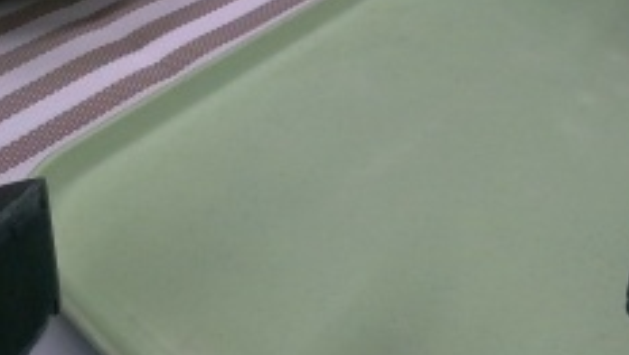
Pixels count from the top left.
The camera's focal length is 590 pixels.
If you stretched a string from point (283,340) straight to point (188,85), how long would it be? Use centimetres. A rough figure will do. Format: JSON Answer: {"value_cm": 11}
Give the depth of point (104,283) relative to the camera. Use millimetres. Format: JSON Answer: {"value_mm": 175}
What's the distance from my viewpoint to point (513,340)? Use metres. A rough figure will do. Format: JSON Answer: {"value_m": 0.19}
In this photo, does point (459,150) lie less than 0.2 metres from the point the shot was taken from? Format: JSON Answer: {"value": false}
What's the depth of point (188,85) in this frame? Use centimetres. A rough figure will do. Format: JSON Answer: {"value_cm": 22}
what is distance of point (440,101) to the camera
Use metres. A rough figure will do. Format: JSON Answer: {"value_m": 0.26}
